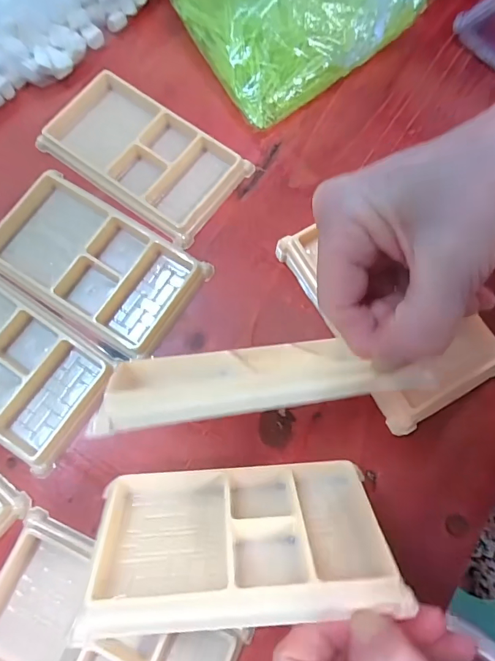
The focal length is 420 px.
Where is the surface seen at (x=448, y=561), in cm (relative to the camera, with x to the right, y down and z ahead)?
(11.1, 12.7, 23.3)

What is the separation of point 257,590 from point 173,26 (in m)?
0.381

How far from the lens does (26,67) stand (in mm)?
302

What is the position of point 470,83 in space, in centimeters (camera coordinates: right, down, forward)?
(17.1, -19.0, 32.4)

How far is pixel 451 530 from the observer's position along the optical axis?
237mm

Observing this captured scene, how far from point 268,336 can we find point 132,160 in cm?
16.2

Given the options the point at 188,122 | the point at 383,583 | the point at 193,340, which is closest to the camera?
the point at 383,583

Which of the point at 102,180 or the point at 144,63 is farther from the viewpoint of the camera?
the point at 144,63

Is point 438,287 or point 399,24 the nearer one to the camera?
point 438,287

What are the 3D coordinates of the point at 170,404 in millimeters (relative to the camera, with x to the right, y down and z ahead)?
(-28, 27, 155)

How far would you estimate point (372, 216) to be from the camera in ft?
0.479

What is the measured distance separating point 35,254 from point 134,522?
18.6 cm

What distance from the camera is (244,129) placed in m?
0.310

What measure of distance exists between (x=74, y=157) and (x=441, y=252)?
258mm

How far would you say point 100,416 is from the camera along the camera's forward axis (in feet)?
0.486

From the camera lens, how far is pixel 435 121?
0.318 metres

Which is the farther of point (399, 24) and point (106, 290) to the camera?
point (399, 24)

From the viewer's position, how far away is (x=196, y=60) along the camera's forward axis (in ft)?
1.059

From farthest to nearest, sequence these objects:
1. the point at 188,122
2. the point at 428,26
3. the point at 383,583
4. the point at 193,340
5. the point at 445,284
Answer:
the point at 428,26, the point at 188,122, the point at 193,340, the point at 383,583, the point at 445,284

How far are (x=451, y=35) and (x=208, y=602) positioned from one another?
1.371 feet

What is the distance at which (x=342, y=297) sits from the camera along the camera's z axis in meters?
0.163

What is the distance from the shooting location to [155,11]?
336 mm

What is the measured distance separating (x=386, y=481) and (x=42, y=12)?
39.8 centimetres
